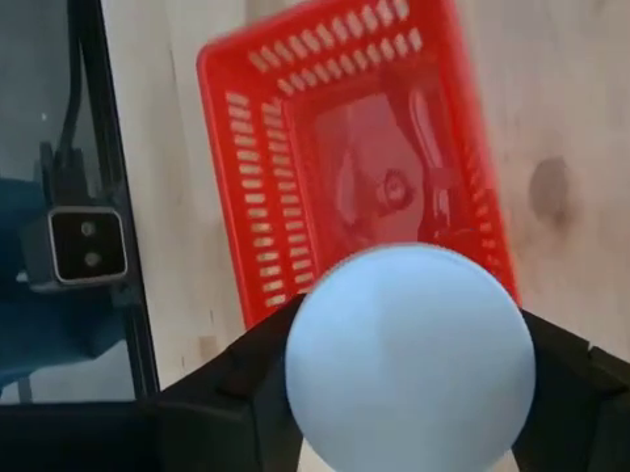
Of the two, the cap located at x=327, y=392 and the basket located at x=327, y=171, which is closest to the camera?
the cap
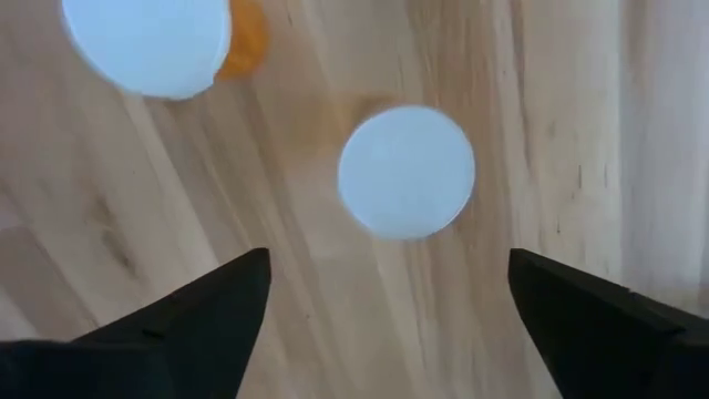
Of the two, the spot at pixel x=481, y=44 and the round white cap located at x=407, y=172, which is closest to the camera?
the round white cap located at x=407, y=172
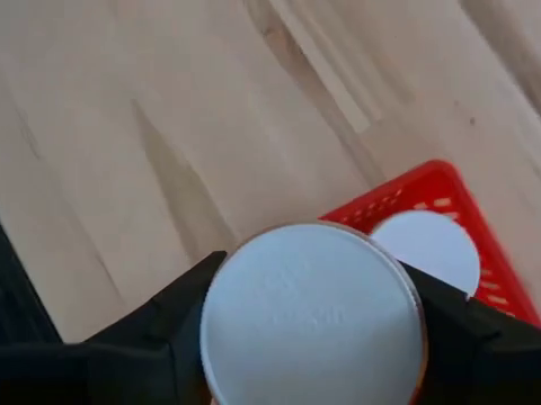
Of the two, the spot at pixel x=44, y=25 and the white cap located at x=310, y=315, which is closest to the camera?
the white cap located at x=310, y=315
